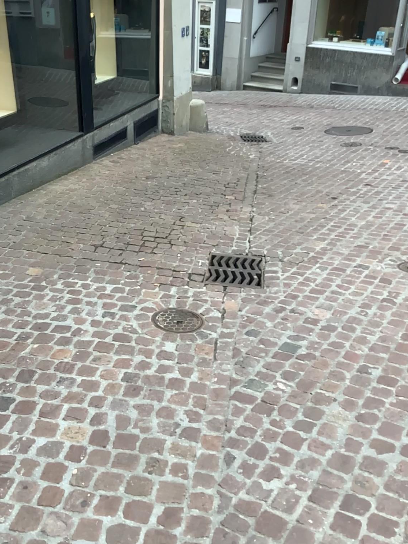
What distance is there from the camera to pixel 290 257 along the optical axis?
3.97 m

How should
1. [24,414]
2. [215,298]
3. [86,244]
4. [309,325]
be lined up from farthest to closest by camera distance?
[86,244] → [215,298] → [309,325] → [24,414]

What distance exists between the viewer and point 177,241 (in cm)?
415

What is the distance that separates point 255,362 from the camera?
2780mm

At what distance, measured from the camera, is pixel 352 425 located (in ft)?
7.75

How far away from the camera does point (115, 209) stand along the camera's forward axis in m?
4.61

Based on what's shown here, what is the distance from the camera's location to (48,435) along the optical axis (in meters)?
2.25

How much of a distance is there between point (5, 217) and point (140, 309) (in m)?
1.73

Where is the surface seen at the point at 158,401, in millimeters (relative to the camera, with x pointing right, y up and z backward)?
(-196, -558, -2492)

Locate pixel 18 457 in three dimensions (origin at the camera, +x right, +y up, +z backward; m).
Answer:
(-0.69, -0.69, -2.13)

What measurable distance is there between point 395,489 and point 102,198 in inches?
136

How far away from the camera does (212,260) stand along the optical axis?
3.89m

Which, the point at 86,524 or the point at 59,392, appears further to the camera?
the point at 59,392

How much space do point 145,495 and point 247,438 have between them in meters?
0.49

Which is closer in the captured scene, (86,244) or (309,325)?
(309,325)

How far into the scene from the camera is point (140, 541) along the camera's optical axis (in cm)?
184

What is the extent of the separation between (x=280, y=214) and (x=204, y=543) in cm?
328

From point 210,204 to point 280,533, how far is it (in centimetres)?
333

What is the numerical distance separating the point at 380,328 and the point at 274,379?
0.74m

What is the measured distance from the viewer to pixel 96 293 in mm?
3364

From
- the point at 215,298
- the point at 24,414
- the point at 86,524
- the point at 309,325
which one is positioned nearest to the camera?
the point at 86,524

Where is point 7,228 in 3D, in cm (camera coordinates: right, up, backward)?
(-145, 32, -416)
